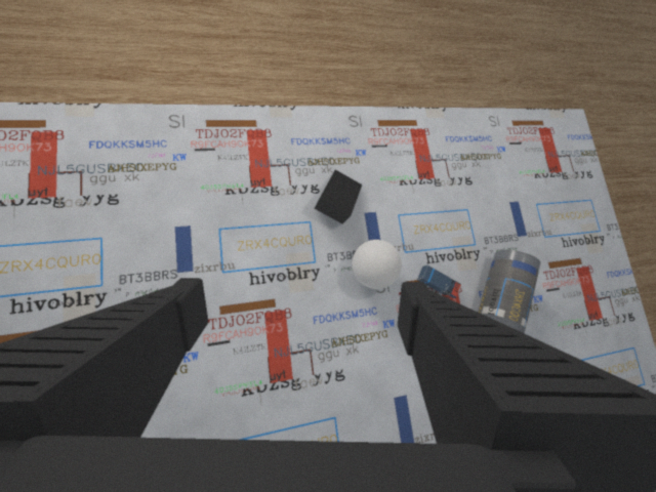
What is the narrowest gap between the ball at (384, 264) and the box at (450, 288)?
roughly 47 millimeters

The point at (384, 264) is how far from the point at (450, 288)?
roughly 134 millimeters

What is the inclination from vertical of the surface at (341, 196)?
roughly 59°

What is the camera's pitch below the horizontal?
roughly 74°

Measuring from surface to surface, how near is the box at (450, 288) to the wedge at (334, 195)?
roughly 138 millimeters

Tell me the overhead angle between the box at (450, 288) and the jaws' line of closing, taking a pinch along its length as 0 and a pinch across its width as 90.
roughly 26°

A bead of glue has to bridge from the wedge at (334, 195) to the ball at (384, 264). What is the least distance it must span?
roughly 40 millimeters

